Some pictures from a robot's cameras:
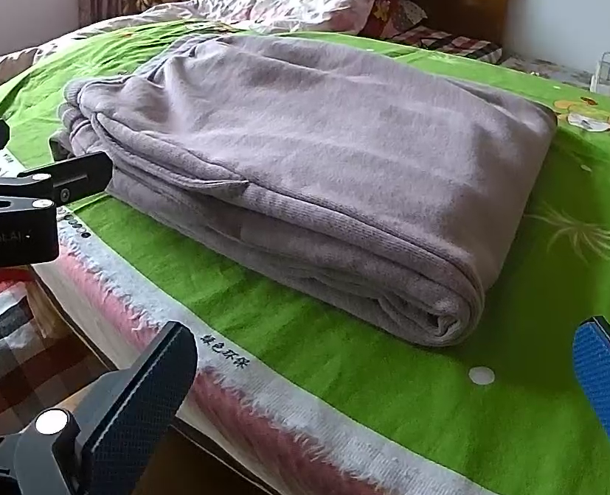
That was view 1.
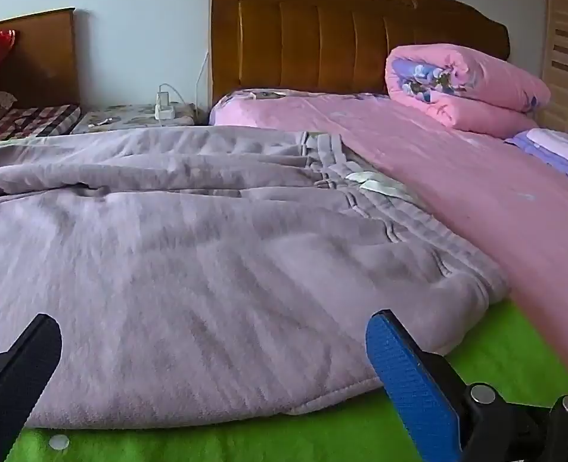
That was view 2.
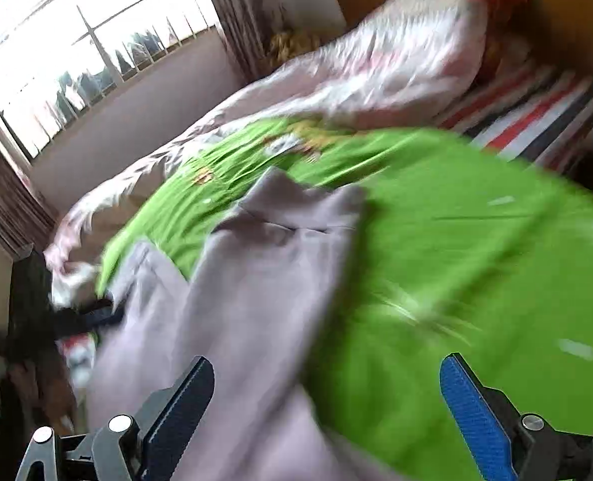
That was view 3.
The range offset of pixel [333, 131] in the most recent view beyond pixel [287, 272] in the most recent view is 18.5 centimeters.
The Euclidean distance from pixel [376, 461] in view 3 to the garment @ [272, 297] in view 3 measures 14.3 centimeters.
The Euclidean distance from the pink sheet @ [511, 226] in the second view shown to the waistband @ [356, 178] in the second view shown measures 40.8 centimeters.
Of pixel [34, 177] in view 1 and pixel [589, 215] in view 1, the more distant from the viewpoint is pixel [589, 215] in view 1.
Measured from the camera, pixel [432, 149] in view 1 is 21.3 centimeters away.
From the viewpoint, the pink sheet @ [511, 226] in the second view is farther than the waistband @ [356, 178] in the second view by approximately 19.8 centimeters.
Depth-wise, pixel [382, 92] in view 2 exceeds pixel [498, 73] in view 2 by 44.5 centimeters.
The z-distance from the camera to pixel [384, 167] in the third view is 32.4 centimeters.
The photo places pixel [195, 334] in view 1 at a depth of 18.2 centimeters.
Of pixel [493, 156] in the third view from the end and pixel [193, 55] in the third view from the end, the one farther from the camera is pixel [193, 55] in the third view from the end.
